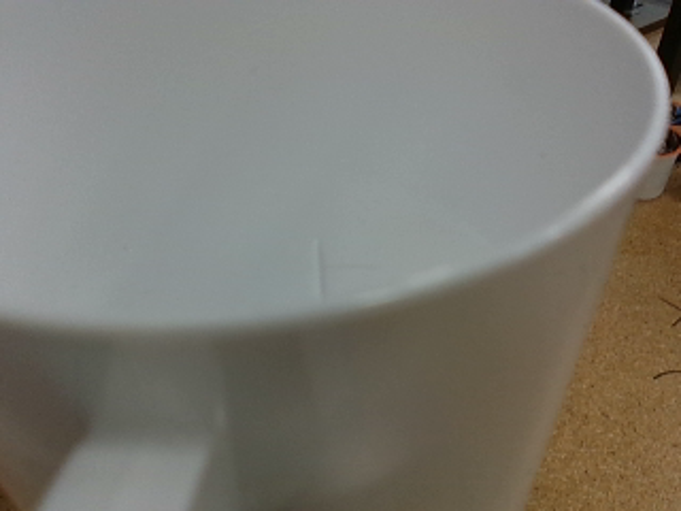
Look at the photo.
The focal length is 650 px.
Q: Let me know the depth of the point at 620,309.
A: It's 404 millimeters away.
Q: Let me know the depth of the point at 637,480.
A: It's 314 millimeters away.
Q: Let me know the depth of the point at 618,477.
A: It's 315 millimeters away.
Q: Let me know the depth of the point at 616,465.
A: It's 321 millimeters away.
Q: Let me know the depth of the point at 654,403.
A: It's 349 millimeters away.
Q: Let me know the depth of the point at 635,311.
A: It's 402 millimeters away.
